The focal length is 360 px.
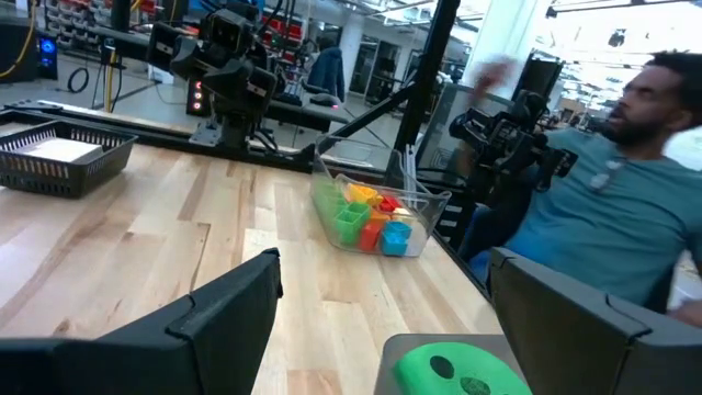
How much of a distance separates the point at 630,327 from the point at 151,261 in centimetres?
40.7

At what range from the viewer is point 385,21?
393.1 cm

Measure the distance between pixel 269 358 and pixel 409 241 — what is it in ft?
0.94

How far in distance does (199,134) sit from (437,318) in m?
0.60

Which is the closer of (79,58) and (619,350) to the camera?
(619,350)

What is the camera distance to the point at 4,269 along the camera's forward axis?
1.020 ft

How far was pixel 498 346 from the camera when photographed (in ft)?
0.91

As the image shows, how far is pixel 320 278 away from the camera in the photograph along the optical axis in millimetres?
424

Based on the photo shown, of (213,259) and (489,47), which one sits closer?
(213,259)

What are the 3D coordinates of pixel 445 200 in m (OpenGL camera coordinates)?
(0.133, 0.001, -0.517)

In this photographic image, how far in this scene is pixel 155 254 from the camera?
38.6cm

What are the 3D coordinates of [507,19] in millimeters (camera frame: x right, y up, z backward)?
(1510, 1793, -3476)

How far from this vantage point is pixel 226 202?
54.5 cm

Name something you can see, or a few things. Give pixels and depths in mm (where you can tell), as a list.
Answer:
- green die (455, 371): 217 mm
- person (614, 209)

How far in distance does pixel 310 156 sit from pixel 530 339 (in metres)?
0.73

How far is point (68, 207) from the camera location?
1.386 feet

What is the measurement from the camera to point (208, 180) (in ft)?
1.99

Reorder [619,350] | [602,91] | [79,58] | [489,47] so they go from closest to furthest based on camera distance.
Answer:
1. [619,350]
2. [489,47]
3. [602,91]
4. [79,58]
